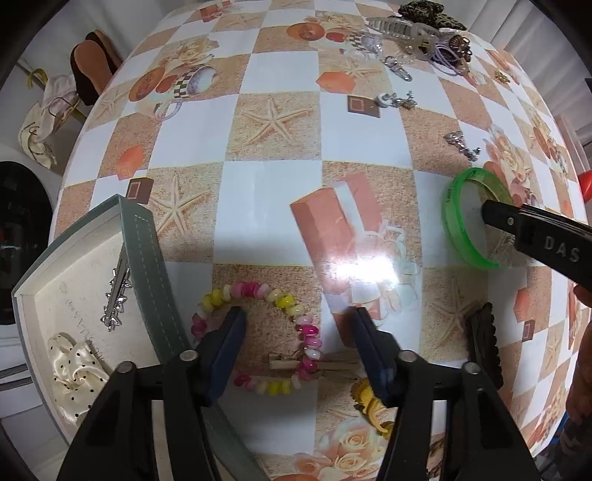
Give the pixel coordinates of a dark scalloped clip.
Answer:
(485, 345)

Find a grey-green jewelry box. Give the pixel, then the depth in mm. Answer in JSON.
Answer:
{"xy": [148, 252], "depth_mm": 110}

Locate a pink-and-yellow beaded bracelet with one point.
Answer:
(259,295)

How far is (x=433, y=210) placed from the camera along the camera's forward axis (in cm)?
13.1

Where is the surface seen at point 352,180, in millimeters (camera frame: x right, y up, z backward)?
(33, 44, -132)

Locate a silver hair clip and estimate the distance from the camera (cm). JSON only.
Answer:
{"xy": [116, 299], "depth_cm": 11.3}

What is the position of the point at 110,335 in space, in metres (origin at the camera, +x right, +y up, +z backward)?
(-0.132, -0.058, -0.111)

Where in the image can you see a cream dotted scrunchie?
[74,364]

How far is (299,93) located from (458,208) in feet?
0.456

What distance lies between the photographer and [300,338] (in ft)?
0.396

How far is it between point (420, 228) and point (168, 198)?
0.538 ft

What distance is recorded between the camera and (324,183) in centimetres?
13.2

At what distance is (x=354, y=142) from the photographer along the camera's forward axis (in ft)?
0.447

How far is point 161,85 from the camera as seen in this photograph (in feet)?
0.471

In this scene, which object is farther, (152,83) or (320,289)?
(152,83)

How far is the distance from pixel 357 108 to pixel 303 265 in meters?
0.122

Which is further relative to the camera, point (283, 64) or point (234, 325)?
point (283, 64)

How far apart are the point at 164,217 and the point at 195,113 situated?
8.6cm

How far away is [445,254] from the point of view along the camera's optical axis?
127 millimetres

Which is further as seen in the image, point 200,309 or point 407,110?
point 407,110

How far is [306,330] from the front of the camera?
11.8 cm

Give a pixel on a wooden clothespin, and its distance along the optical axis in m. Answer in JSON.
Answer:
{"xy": [296, 364], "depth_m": 0.117}

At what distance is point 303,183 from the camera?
0.132 m
